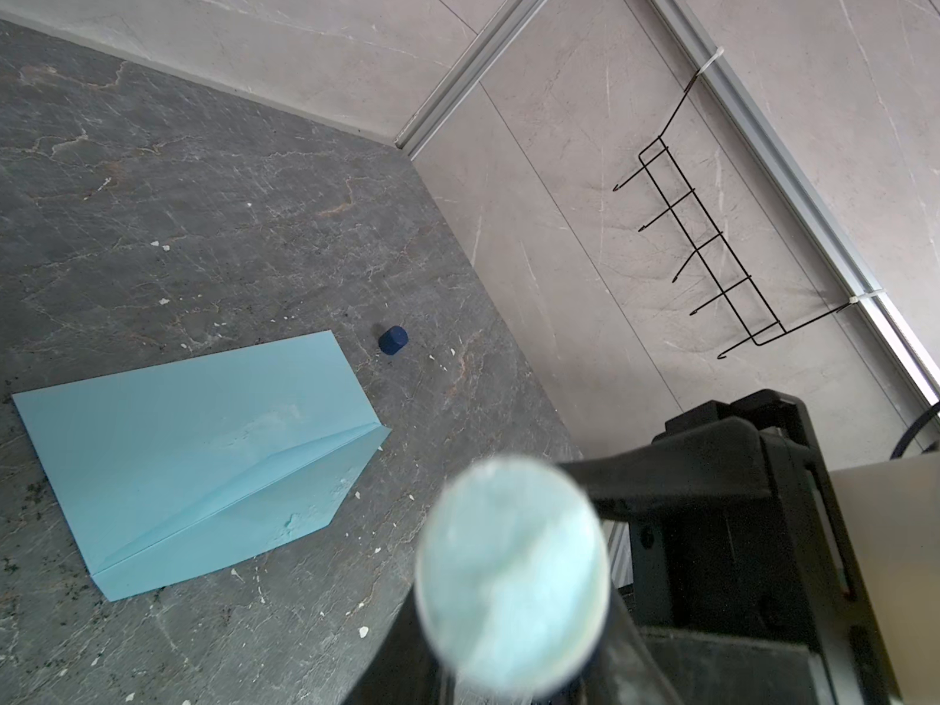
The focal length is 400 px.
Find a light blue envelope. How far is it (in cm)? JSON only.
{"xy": [204, 457], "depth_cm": 28.3}
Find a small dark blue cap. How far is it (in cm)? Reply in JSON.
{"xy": [393, 339], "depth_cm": 46.0}
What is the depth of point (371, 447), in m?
0.376
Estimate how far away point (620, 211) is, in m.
0.673
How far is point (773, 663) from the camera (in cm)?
8.8
